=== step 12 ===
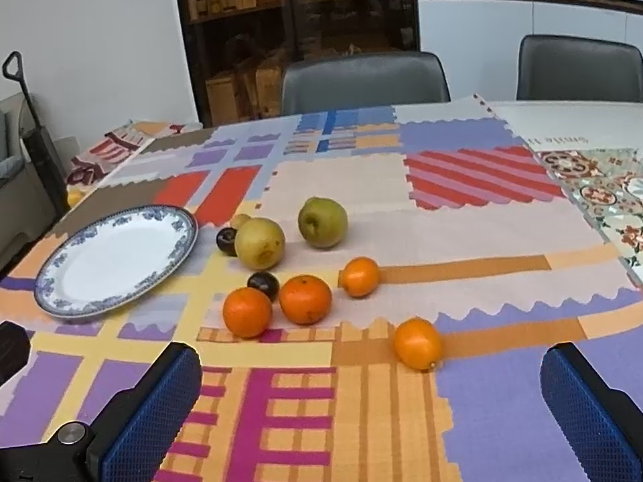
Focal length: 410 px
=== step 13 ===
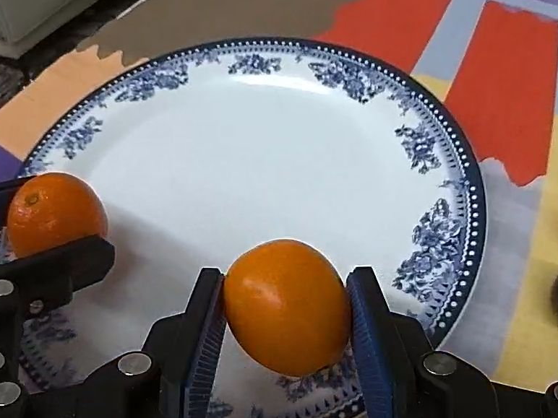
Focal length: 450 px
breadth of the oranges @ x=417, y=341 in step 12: 3 cm.
